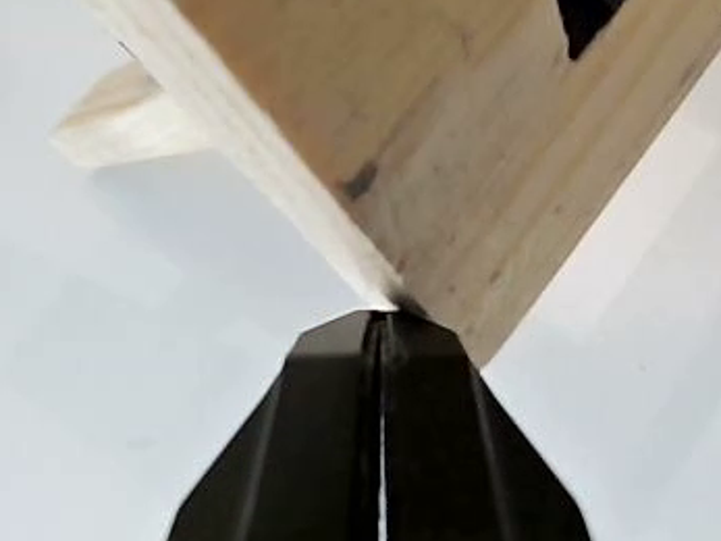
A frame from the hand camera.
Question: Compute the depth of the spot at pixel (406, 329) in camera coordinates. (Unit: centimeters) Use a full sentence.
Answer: The spot at pixel (406, 329) is at a depth of 8.7 cm.

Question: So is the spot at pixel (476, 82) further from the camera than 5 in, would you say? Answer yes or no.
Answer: No.

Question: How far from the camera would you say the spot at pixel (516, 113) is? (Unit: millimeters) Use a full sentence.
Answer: From where the picture was taken, the spot at pixel (516, 113) is about 94 mm away.

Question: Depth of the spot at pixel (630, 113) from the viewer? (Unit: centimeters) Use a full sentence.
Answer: The spot at pixel (630, 113) sits 11.8 cm from the camera.

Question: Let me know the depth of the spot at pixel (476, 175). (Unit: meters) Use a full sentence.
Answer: The spot at pixel (476, 175) appears at a camera distance of 0.093 m.

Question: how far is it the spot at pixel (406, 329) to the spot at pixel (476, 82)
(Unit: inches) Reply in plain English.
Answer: Straight-line distance, the spot at pixel (406, 329) to the spot at pixel (476, 82): 1.4 in.

